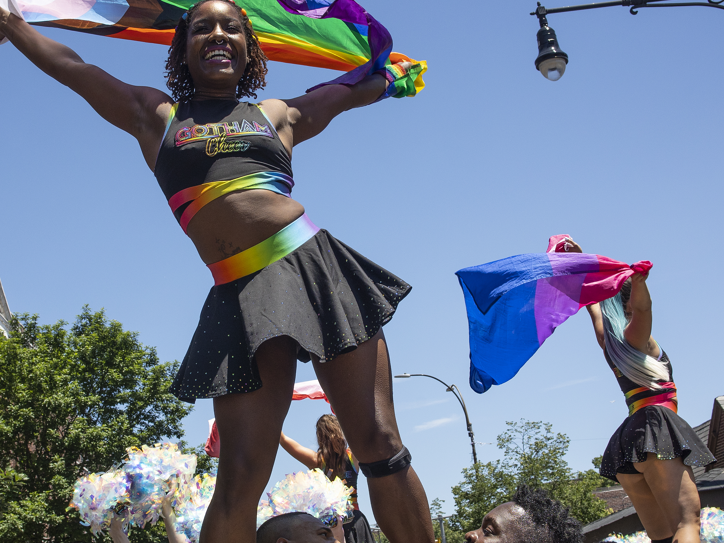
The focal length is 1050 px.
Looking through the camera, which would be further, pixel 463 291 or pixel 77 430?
pixel 77 430

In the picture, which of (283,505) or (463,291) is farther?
(283,505)

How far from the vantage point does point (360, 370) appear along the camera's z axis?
3189 mm

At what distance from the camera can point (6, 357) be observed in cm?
3242

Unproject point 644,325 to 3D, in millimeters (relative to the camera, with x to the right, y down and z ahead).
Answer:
(1424, 277, 5501)

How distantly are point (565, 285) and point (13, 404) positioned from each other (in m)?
29.7

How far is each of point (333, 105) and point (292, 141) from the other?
0.27 m

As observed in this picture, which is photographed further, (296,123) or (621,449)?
(621,449)

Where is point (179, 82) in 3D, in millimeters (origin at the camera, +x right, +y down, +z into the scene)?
(-650, -671, 3741)

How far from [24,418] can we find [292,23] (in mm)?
29148

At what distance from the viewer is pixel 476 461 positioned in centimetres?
2631

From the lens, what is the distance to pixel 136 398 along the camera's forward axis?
33402mm

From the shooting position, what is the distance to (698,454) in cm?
532

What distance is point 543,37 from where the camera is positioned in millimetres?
11732

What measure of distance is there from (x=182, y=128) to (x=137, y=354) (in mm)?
31814

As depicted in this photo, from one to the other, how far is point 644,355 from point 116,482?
2808 millimetres

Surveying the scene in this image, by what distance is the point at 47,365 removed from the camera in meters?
32.4

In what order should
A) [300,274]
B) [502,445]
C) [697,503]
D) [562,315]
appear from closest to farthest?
[300,274]
[562,315]
[697,503]
[502,445]

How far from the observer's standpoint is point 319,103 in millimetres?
3832

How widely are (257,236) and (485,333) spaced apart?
4.59 feet

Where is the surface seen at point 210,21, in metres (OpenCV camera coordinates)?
(-0.52, -0.86, 3.63)

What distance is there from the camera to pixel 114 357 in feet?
112

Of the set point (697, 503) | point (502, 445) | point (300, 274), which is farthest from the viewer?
point (502, 445)
